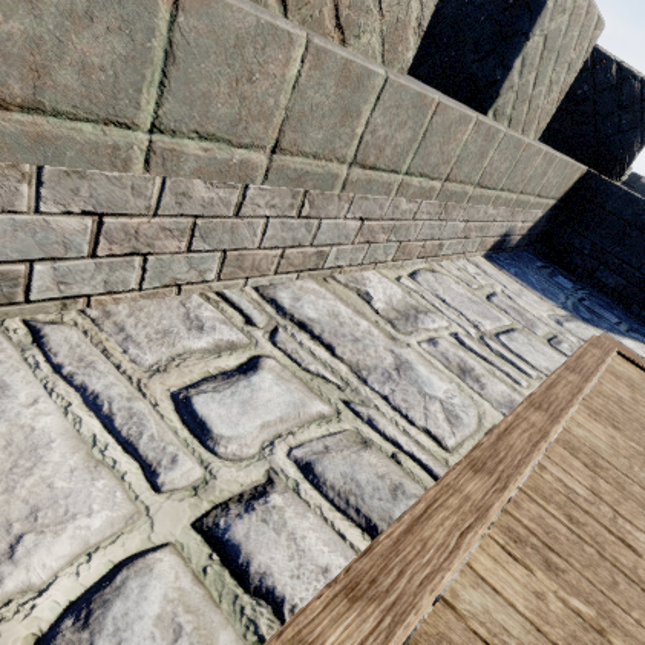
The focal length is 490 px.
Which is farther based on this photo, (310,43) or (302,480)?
(310,43)

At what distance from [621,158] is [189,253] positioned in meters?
5.84

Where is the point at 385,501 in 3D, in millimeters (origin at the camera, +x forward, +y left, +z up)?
(1519, -205, -586)

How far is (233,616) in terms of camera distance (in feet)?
3.42

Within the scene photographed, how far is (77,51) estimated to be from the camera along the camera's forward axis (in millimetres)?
1339

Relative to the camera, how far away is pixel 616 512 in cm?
197

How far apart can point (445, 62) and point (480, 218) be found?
1.15 m

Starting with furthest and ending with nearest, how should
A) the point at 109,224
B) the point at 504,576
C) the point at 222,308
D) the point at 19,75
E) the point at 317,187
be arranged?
1. the point at 317,187
2. the point at 222,308
3. the point at 109,224
4. the point at 504,576
5. the point at 19,75

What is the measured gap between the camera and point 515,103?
396 centimetres

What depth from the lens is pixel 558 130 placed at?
5695 mm

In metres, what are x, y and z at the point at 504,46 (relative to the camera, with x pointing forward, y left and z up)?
(3.61, -1.27, 1.87)

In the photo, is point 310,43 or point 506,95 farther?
point 506,95

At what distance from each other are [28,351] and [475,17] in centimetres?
368

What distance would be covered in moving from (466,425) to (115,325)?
4.80 feet

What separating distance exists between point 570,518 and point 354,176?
5.94 feet

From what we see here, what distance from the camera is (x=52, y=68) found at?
4.33 feet

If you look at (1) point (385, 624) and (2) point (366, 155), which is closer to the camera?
(1) point (385, 624)

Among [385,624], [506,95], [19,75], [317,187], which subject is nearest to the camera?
[385,624]

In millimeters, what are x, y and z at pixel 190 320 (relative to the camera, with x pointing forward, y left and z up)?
(1965, 509, -8)

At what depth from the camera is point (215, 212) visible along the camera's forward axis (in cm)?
197

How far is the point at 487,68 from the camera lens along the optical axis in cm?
370

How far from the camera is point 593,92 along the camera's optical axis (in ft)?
18.1

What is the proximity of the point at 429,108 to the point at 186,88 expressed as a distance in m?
1.43
